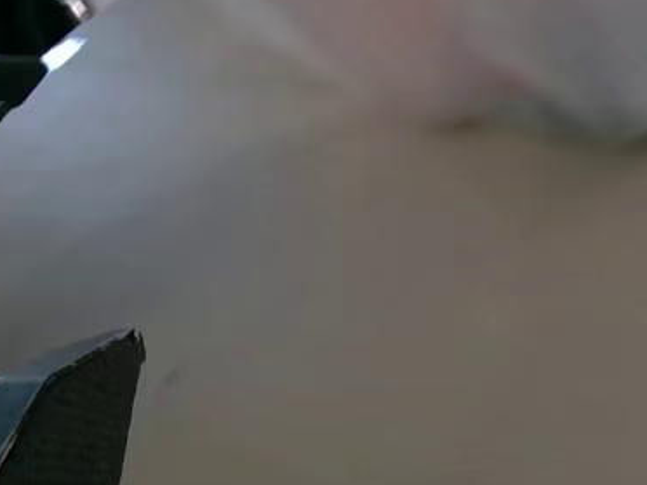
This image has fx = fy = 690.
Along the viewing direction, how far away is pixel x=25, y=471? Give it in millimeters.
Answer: 66 millimeters
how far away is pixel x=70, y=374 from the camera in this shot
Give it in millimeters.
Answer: 78 millimeters
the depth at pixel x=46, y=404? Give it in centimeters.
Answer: 7.1 centimeters
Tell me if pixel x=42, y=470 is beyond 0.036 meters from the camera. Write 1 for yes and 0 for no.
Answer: 1
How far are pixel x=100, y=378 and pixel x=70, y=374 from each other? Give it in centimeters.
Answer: 0.9 centimeters
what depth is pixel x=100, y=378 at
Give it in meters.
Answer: 0.087 meters
